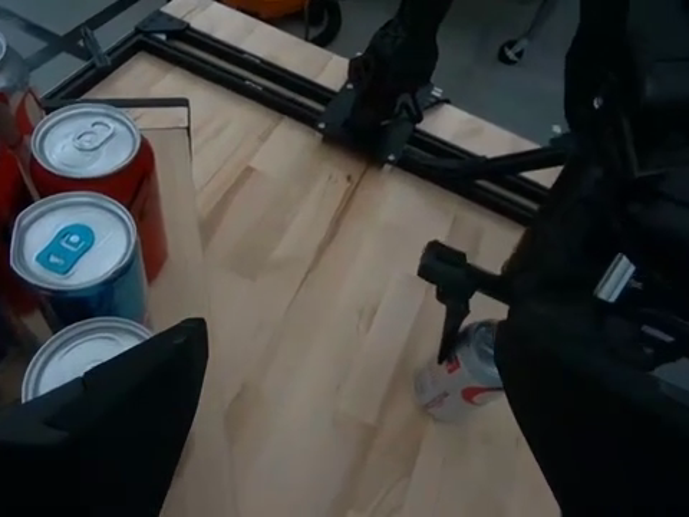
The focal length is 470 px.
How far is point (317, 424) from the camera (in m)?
0.46
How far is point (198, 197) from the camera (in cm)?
57.7
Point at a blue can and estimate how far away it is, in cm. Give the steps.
Position in the image: (75, 249)
Endpoints: (70, 192), (82, 319)
Size in pixels = √((82 − 70)² + (319 − 192)²) = 128 px
True size ≈ 5.9 cm
Depth = focal length × true size / size in pixels = 470 × 5.9 / 128 = 21.7 cm
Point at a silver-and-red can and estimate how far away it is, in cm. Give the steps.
Position in the image: (458, 382)
Endpoints: (451, 354), (494, 400)
Size in pixels = √((494 − 451)² + (400 − 354)²) = 63 px
True size ≈ 5.2 cm
Depth = focal length × true size / size in pixels = 470 × 5.2 / 63 = 38.8 cm
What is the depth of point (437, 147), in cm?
69.0
